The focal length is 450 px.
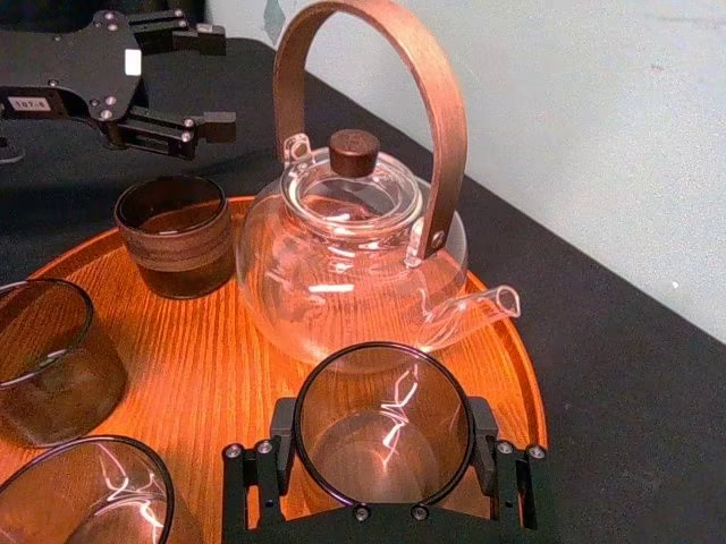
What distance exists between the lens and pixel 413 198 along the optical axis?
0.787ft

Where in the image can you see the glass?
(383, 421)

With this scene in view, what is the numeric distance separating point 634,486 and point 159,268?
0.302 meters

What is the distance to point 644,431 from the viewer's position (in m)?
0.257

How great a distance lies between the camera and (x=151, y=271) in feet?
0.950

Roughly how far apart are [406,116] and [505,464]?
43.1 centimetres

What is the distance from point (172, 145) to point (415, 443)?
0.213 metres

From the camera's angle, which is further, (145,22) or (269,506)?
(145,22)

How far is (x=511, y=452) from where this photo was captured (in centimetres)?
15.2

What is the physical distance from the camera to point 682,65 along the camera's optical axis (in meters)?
0.274

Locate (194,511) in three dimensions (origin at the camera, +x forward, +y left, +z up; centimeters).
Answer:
(21.3, 8.2, -11.2)

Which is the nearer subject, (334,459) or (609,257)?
(334,459)

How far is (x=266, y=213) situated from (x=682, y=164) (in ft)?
0.898

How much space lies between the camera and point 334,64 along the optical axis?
58.6 cm

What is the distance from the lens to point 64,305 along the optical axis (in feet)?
0.795

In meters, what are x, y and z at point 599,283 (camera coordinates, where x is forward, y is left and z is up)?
(0.346, -0.182, -0.004)

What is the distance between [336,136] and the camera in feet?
0.774

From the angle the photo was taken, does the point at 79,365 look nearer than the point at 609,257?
Yes
